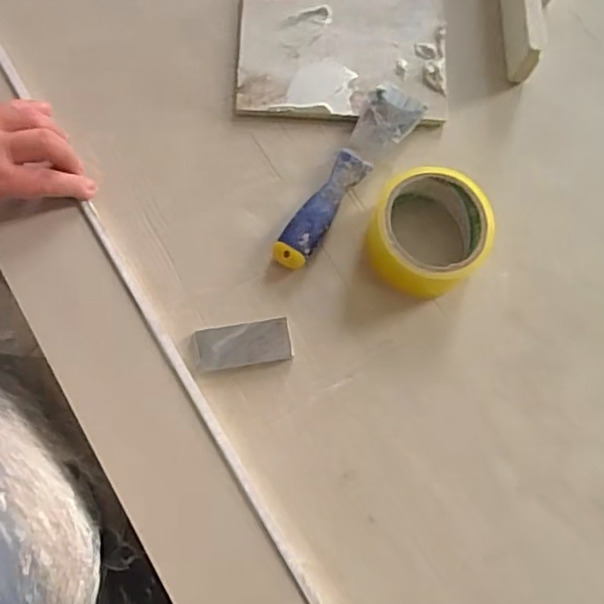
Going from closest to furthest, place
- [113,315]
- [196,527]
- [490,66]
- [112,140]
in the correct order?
[196,527], [113,315], [112,140], [490,66]

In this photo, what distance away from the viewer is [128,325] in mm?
483

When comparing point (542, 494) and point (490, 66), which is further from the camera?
point (490, 66)

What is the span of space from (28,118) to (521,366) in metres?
0.449

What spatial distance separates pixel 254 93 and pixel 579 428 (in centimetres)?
39.4

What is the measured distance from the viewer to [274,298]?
50.5 centimetres

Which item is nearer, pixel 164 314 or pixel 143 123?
pixel 164 314

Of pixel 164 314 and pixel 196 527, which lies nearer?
pixel 196 527

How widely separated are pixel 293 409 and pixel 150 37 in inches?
14.77

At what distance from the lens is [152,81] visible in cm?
56.2

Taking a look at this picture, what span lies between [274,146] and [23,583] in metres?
0.405

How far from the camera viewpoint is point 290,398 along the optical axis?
48.2 centimetres

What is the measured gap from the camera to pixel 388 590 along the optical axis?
1.467 ft

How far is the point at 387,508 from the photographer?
18.31 inches

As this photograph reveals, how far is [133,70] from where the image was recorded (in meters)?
0.565

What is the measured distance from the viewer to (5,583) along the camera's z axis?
11.00 inches

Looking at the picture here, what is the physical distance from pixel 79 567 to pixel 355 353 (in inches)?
10.34

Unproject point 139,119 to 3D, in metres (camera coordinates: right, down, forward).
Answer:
(-0.149, -0.164, 0.547)

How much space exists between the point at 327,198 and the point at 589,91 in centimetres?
27.2

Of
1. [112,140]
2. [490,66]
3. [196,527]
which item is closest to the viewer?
[196,527]

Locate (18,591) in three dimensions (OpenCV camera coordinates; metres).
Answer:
(-0.146, 0.149, 0.287)

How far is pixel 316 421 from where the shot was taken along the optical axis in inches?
18.90

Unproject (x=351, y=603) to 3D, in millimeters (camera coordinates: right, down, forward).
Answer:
(36, 225, 437)
